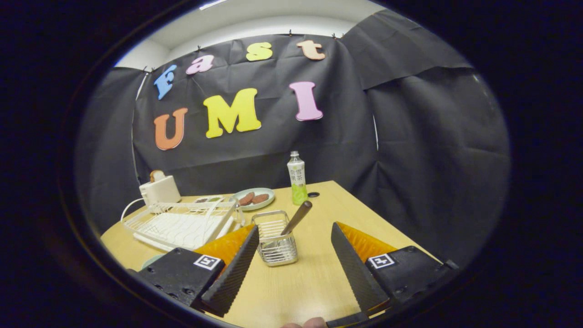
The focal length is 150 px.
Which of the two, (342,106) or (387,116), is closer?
(387,116)

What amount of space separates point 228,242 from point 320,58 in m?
1.221

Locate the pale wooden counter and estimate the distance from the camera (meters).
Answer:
[314, 273], 0.202 meters

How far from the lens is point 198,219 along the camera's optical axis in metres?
0.417

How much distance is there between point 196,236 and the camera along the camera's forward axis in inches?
12.18

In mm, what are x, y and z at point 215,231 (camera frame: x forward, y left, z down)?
(255, 175, 159)

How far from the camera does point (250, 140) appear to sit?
816mm

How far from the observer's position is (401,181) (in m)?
0.695

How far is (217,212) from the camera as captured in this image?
19.29 inches

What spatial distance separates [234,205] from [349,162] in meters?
0.767

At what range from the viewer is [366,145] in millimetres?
902

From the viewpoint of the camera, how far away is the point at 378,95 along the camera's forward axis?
0.715 metres

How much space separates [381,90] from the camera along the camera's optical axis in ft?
2.202

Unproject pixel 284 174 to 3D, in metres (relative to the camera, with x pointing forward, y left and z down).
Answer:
(0.876, 0.065, 0.050)

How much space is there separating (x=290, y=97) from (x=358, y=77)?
21.74 inches

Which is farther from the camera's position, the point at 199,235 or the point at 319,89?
the point at 319,89

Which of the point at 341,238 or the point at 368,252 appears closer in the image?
the point at 368,252

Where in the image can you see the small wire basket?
[275,244]

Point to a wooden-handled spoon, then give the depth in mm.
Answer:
[296,217], 204 mm

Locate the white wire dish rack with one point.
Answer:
(181,224)

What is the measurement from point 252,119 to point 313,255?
2.692 ft
